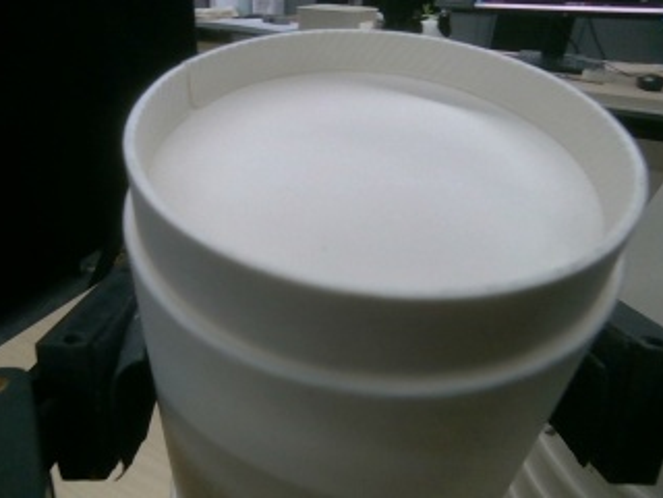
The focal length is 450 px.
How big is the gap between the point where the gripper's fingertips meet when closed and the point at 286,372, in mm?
66

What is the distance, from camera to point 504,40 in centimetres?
169.3

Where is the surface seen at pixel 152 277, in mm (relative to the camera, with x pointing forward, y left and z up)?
(52, 21, -3)

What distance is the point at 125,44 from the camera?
0.94 metres

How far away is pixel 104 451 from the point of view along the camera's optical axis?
67 millimetres

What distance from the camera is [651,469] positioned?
3.01 inches

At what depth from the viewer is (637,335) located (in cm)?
7.2

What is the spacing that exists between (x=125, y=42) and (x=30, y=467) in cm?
108.9

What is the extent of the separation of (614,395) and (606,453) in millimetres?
10

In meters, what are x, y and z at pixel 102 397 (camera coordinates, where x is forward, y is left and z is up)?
(0.065, 0.034, -0.022)

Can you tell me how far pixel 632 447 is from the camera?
0.07 m

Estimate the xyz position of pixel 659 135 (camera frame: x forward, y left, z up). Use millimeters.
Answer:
(866, -593, 205)

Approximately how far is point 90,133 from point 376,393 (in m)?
1.07

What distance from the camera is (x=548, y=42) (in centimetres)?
164.1

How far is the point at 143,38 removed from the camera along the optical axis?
0.97m

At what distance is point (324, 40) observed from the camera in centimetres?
8.7

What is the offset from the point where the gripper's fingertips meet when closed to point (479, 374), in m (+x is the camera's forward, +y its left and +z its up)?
(-0.064, -0.016, -0.007)

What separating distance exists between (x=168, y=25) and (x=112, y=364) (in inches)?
45.10

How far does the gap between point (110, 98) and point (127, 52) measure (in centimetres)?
10.6

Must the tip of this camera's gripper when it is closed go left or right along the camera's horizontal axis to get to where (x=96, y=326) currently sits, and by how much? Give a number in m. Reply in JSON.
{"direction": "left", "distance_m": 0.035}

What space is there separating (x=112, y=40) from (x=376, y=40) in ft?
3.37
